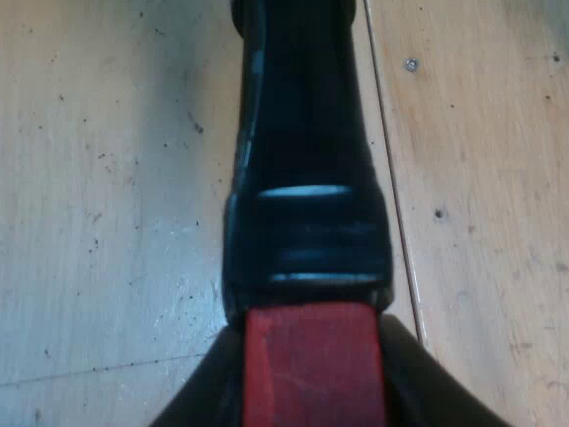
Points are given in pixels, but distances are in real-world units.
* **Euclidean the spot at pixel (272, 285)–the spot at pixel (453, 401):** 1.2 in
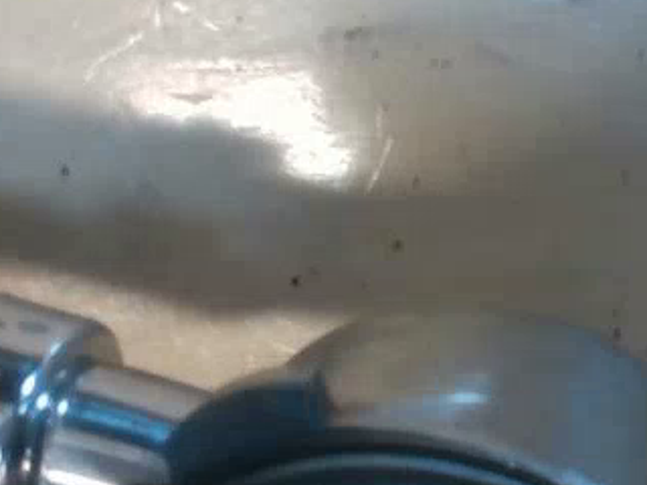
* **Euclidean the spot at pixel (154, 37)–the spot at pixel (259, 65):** 0.5 in
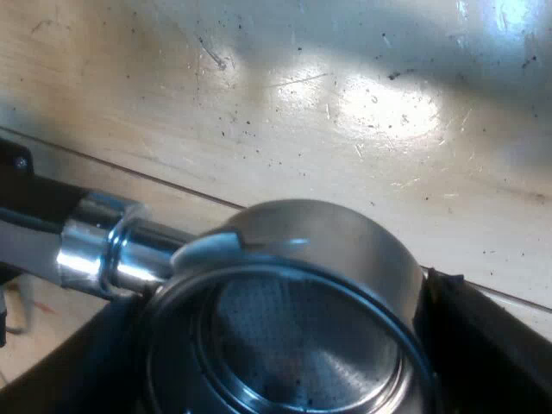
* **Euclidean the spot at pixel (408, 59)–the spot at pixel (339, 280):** 5.5 in
